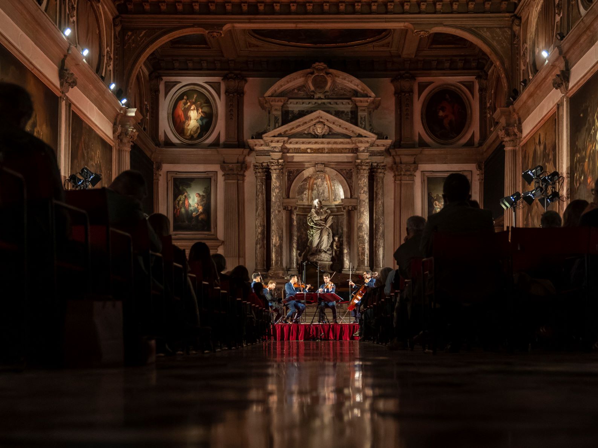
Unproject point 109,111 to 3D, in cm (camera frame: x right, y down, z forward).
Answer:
(-390, -232, 1647)

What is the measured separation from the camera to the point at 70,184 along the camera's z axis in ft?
44.7

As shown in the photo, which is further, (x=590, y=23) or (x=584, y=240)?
(x=590, y=23)

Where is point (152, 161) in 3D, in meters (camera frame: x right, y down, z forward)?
(-3.97, -1.68, 21.58)

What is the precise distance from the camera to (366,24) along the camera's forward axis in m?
17.3

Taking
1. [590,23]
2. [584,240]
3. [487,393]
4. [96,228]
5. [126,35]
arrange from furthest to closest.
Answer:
[126,35] > [590,23] > [584,240] > [96,228] > [487,393]

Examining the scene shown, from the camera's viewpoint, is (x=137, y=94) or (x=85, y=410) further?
(x=137, y=94)

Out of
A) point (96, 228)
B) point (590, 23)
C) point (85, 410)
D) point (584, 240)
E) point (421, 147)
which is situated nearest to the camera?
point (85, 410)

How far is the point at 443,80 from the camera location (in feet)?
72.1

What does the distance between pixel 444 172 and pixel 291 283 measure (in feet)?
23.1

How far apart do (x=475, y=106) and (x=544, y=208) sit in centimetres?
798

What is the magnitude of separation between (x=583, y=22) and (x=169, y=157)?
12.8 metres

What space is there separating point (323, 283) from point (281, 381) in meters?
18.9

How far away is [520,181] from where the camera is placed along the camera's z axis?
55.0 ft

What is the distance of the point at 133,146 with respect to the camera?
19.0 m

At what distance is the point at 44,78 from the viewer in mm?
12208

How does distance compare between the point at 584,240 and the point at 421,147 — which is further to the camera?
the point at 421,147

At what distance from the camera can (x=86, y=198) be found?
4.25 metres

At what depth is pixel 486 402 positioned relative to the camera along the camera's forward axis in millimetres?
1774

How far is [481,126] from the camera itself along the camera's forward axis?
71.1ft

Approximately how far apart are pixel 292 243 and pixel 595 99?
1142cm

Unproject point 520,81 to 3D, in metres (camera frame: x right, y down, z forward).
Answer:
(4.64, -2.98, 16.64)

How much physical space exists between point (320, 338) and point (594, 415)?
45.5 feet
